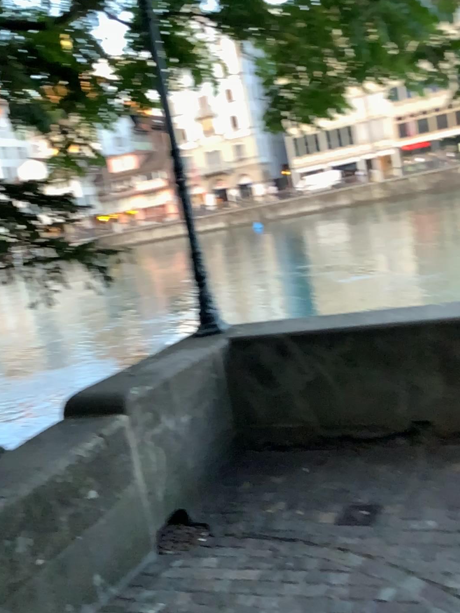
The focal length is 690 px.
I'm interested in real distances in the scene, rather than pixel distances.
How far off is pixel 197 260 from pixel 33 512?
2.31 meters

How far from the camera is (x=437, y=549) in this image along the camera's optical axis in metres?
2.94

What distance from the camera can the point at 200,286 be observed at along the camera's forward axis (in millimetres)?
4730

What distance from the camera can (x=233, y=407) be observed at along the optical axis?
4.55 meters

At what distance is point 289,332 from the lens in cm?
435

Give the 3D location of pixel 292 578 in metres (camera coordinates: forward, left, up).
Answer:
(2.96, -0.27, -1.16)

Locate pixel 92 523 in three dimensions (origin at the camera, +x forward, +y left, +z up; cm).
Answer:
(310, 61, -96)

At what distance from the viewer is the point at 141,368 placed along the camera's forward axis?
3.93 m

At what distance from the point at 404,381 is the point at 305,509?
98cm

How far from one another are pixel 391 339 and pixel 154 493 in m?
1.59

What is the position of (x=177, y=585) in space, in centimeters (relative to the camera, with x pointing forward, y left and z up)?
(312, 23, -124)

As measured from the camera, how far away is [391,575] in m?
2.82

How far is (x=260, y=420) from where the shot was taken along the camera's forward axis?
4.52 m

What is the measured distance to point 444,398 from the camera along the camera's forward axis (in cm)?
396

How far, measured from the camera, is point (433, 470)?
3689mm

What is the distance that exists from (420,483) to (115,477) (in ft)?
5.10
